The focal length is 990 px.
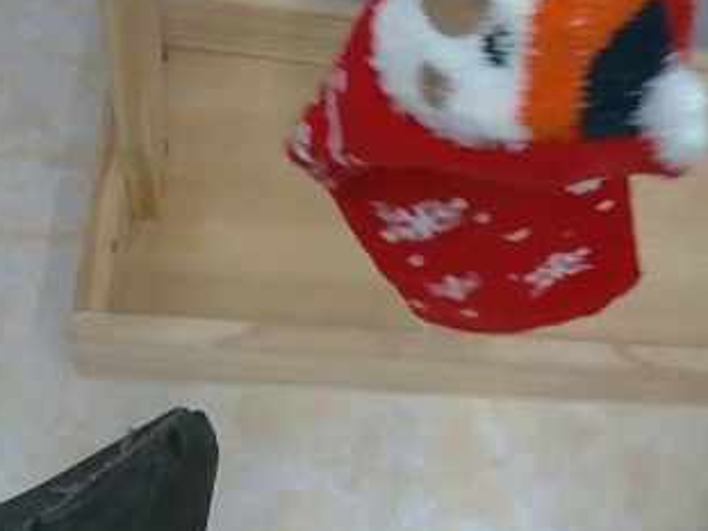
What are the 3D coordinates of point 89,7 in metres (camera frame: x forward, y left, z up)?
(0.662, 0.165, 0.163)

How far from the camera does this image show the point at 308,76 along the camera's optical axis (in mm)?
649

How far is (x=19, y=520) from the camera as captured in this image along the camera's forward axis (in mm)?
102

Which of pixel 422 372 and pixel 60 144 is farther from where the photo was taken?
pixel 60 144

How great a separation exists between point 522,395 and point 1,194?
0.318 meters

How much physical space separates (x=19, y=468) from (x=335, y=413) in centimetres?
16.2

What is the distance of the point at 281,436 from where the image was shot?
0.541 meters

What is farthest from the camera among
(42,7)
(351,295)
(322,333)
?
(42,7)

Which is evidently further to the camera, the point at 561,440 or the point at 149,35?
the point at 561,440

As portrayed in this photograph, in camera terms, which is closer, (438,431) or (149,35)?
(149,35)

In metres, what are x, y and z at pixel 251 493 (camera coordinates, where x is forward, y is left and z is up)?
(0.525, 0.052, -0.120)

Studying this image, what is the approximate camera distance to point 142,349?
1.673 ft

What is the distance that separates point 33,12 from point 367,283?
275mm

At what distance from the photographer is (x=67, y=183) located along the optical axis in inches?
23.59

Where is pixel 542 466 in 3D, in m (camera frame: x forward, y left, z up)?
(0.550, -0.108, -0.115)

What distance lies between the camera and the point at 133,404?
1.773 ft

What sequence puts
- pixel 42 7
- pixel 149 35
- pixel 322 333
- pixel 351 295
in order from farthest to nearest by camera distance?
pixel 42 7
pixel 351 295
pixel 322 333
pixel 149 35

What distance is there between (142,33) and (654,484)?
1.198ft

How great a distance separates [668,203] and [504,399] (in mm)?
188

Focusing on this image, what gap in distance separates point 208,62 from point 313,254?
0.148 metres

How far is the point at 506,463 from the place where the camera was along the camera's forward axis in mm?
549

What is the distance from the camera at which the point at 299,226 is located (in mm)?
598

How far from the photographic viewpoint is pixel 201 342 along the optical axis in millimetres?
507
